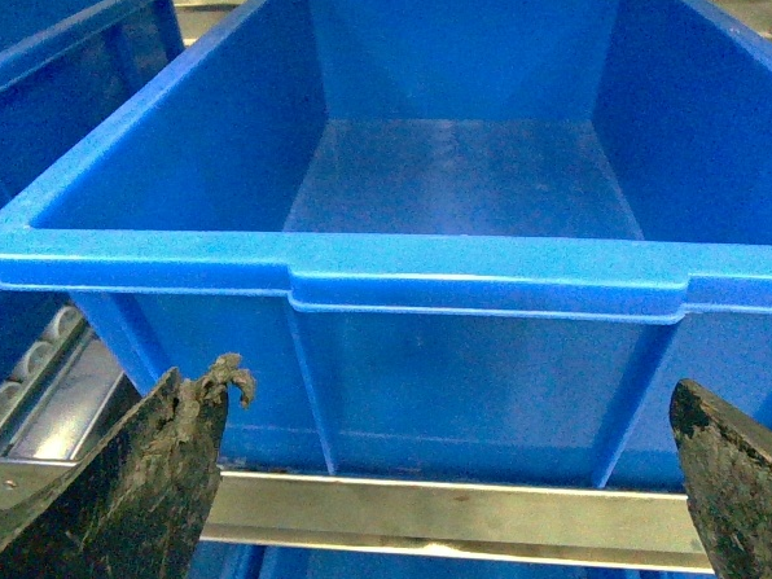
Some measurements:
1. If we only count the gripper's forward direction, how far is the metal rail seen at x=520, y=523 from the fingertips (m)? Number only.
0.091
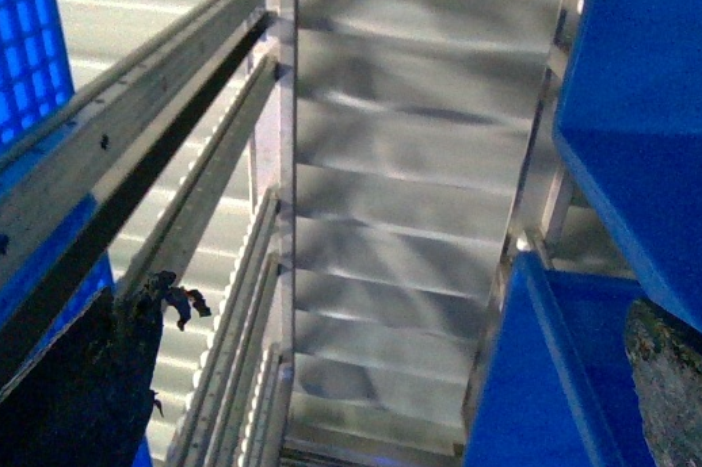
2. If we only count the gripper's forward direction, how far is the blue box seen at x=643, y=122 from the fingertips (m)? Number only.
0.309
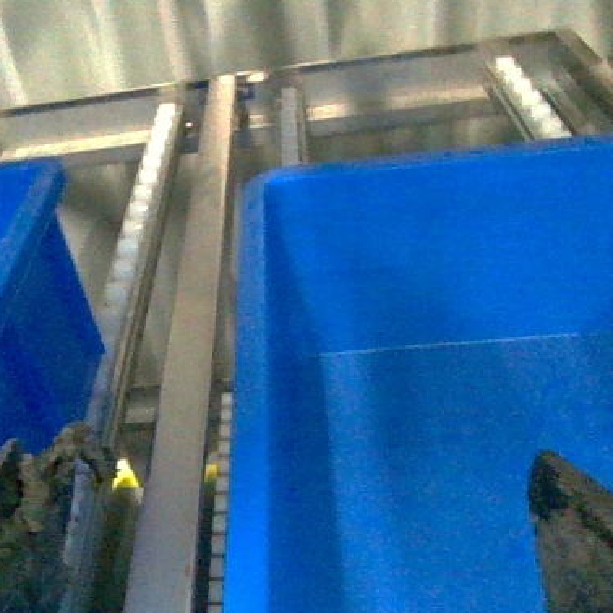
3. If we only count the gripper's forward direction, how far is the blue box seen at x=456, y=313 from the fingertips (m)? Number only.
0.374
